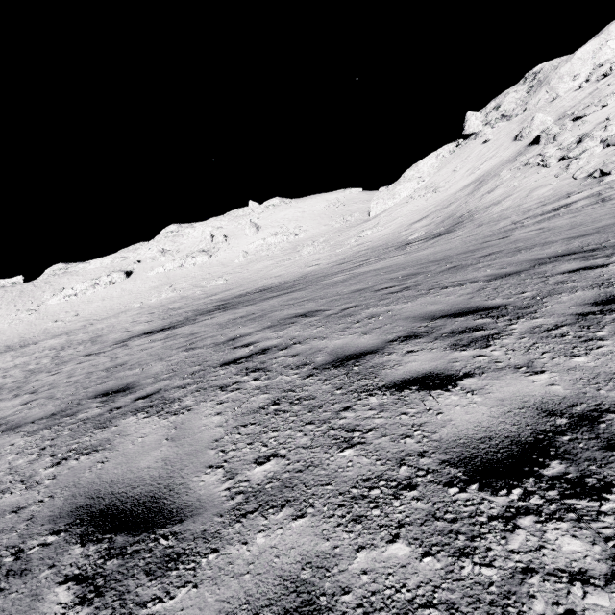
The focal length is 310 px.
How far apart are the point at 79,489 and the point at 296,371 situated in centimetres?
221

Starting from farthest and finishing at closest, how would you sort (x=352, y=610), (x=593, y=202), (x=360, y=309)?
1. (x=593, y=202)
2. (x=360, y=309)
3. (x=352, y=610)

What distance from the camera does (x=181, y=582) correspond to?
1.40 m

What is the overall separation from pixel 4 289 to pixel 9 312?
12400 mm

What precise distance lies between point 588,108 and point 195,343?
35.2 meters

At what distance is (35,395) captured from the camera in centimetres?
829

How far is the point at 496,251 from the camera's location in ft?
31.7

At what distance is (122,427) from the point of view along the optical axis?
11.5 ft

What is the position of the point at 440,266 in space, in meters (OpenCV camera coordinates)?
(4.19, -1.28, 9.67)

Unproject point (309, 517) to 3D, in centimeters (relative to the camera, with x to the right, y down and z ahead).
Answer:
(1, 107, 157)

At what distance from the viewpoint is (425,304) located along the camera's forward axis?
514cm

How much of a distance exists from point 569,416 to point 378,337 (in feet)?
7.90

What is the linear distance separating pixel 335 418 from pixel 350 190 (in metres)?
70.4

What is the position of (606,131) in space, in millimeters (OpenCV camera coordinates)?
(19743, -11630, 20281)

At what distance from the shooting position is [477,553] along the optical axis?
1.18 metres

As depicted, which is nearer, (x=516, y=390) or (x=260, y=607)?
(x=260, y=607)

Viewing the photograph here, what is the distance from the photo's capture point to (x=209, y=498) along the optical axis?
193cm

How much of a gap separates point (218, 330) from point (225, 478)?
7.95m

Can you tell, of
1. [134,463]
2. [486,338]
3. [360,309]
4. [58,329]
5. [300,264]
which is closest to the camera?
[134,463]

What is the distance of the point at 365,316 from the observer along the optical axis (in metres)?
5.43

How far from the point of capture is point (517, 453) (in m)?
1.61

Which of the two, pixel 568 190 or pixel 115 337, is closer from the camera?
pixel 568 190

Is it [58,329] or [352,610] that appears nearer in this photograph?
[352,610]
